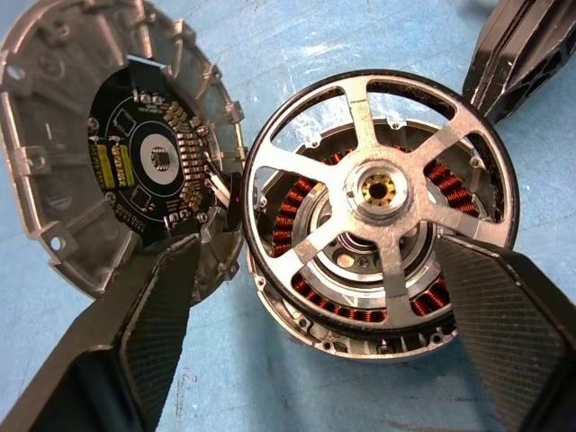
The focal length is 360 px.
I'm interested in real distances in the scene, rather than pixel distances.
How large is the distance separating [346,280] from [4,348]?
0.720 ft

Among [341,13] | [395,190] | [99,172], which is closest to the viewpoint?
[99,172]

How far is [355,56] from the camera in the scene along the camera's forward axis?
0.211m

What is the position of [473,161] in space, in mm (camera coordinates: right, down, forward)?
(64, -20, 122)

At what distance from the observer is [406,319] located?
11.1 centimetres

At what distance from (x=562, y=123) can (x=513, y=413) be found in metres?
0.135

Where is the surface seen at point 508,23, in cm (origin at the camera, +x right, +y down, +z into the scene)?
(9.0, -7.9, 14.2)

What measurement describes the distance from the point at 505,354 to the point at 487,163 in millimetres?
67

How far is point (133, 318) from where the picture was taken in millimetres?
64

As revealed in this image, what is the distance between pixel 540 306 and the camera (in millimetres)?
65

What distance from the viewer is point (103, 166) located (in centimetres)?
8.9

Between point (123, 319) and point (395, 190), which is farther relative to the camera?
point (395, 190)

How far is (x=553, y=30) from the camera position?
0.132 meters

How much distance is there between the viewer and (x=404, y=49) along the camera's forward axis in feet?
0.655

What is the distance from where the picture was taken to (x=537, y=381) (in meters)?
0.065

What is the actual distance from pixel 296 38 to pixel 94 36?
0.176 m

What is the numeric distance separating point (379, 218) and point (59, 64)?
9.4cm

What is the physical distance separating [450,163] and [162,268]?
10.5 centimetres

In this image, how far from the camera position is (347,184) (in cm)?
11.5

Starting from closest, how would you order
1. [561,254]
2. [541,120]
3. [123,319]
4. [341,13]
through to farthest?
[123,319], [561,254], [541,120], [341,13]

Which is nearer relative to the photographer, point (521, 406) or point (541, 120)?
point (521, 406)

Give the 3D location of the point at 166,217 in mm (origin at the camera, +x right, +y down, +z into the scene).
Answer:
(-38, 0, 110)

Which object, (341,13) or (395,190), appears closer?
(395,190)
